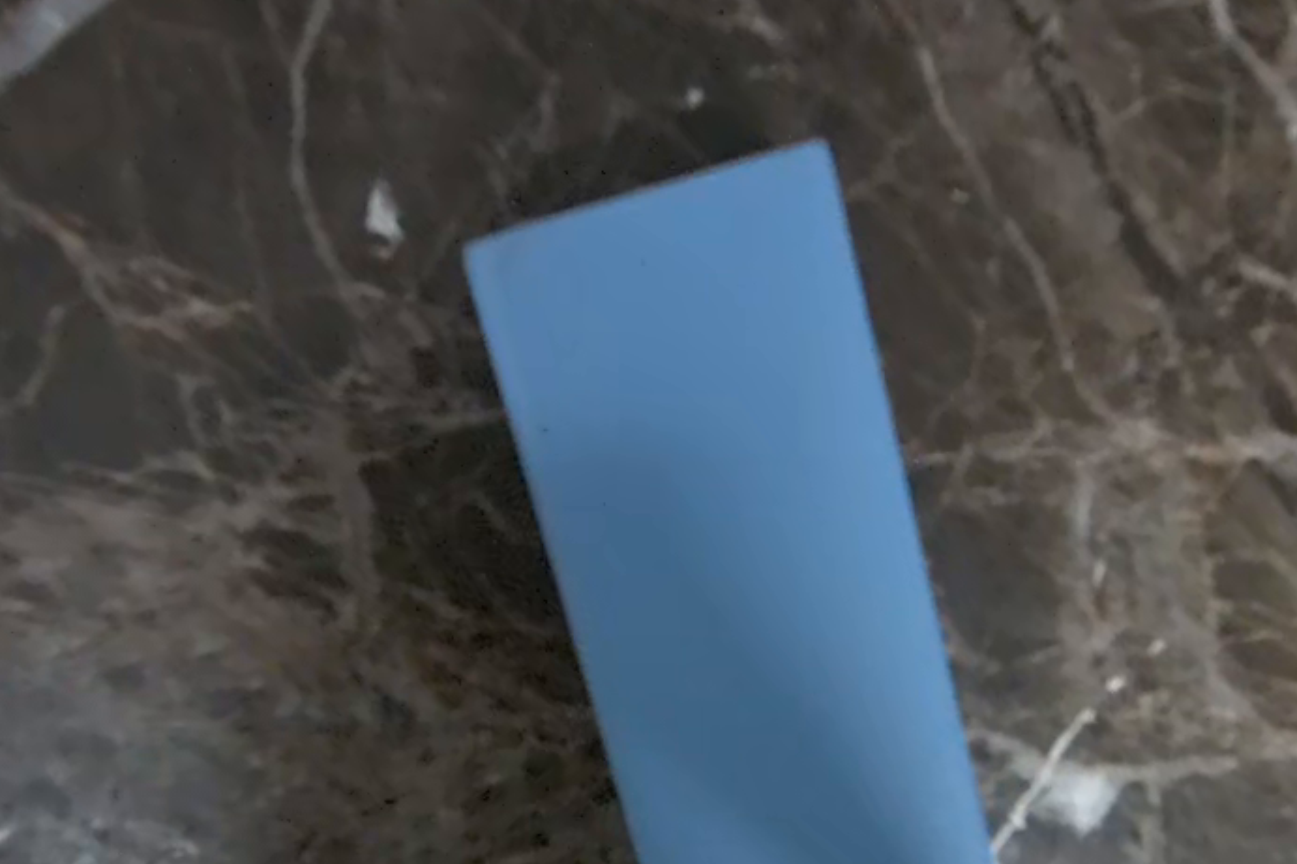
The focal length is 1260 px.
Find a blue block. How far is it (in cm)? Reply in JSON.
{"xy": [683, 342], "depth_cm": 9.6}
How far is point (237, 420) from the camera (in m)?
0.105
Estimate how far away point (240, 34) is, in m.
0.100
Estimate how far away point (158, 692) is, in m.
0.107
